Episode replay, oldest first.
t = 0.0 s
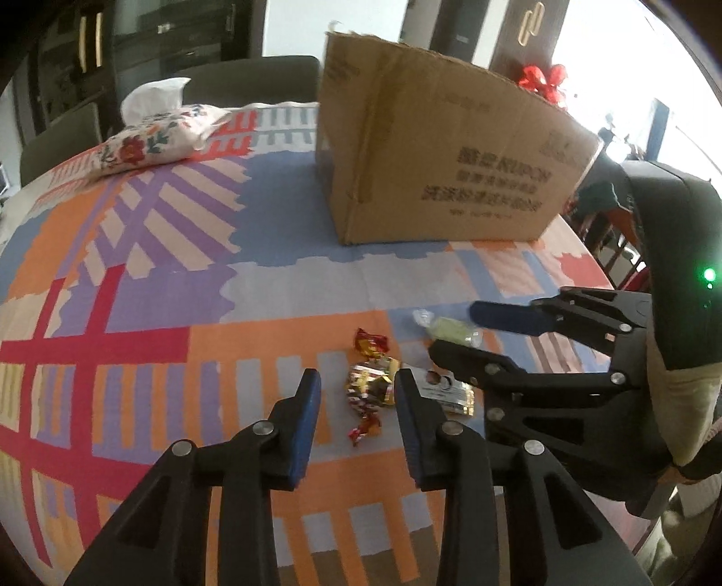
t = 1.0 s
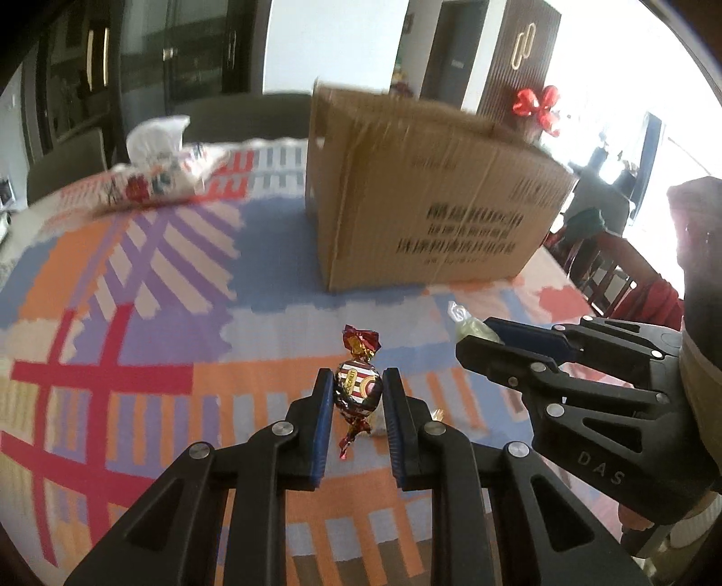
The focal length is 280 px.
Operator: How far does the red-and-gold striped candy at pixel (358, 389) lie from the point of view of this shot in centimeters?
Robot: Approximately 11.6 cm
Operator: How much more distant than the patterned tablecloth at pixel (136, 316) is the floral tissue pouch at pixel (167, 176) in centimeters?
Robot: Approximately 8.3 cm
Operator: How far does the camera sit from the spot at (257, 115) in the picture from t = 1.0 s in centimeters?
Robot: Approximately 49.4 cm
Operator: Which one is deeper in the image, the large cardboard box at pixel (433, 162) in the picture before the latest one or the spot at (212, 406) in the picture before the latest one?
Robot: The large cardboard box at pixel (433, 162) in the picture before the latest one
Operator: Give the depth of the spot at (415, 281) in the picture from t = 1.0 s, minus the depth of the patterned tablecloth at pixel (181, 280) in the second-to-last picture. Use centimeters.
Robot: 8.2 cm
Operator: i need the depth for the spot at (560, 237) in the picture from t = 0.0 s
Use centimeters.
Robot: Approximately 29.1 cm
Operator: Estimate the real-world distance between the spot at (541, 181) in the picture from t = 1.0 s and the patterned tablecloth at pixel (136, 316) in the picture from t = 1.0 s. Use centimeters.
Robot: Approximately 36.9 cm
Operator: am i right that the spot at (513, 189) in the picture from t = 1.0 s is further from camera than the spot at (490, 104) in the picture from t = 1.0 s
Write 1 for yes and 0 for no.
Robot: 0
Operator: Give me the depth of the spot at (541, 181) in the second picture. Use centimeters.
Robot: Approximately 17.8 cm
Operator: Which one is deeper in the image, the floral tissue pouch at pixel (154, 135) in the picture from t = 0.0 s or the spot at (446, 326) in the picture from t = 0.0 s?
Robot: The floral tissue pouch at pixel (154, 135) in the picture from t = 0.0 s
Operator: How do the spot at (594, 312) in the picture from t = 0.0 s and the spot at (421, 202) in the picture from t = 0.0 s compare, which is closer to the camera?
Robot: The spot at (594, 312) in the picture from t = 0.0 s
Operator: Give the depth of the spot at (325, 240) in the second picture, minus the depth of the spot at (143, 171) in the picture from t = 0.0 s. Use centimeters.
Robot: -4.0 cm
